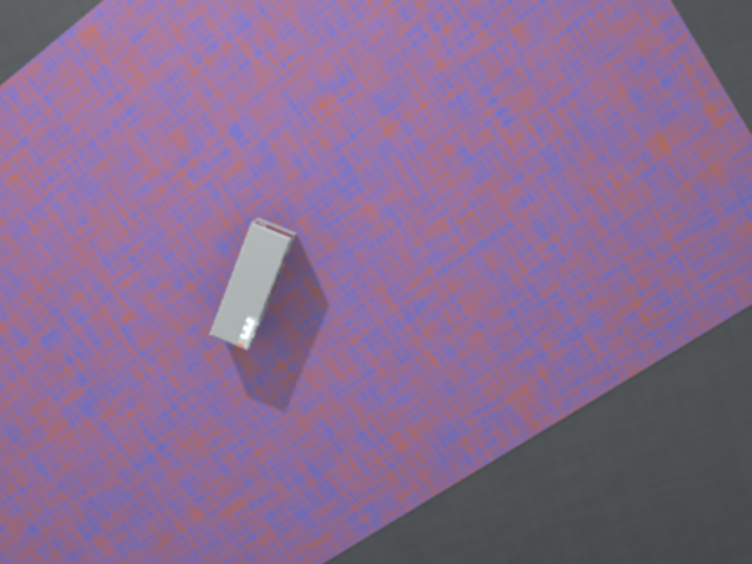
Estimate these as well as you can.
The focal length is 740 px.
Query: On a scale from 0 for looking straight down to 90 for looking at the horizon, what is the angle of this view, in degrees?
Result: 11
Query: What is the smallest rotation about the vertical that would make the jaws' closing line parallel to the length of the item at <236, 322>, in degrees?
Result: 68
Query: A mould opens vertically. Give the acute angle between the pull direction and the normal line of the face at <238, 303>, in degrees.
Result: 0
